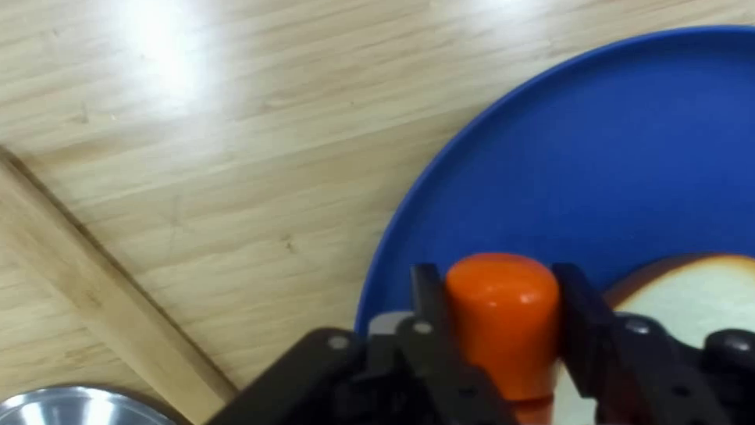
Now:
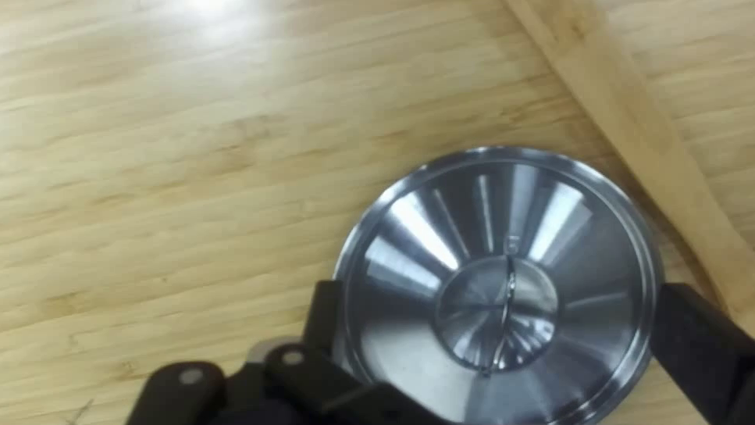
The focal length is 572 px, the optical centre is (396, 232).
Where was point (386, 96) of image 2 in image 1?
out of view
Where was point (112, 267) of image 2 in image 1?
out of view
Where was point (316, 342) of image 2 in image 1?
on the gripper
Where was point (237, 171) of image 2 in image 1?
out of view
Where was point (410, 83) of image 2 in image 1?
out of view
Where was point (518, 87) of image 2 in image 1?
[74, 335]
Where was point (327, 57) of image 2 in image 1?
out of view
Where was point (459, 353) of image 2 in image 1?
out of view
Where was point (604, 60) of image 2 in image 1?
[124, 320]
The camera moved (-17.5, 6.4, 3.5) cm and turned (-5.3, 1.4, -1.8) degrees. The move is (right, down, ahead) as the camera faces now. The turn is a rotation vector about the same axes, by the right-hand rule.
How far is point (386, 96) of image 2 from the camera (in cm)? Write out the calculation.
Match in image 1: out of view, so can't triangulate
Depth by eye ≈ 19.2 cm
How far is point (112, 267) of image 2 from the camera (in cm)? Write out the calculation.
Match in image 1: out of view, so can't triangulate
Depth by eye ≈ 20.8 cm
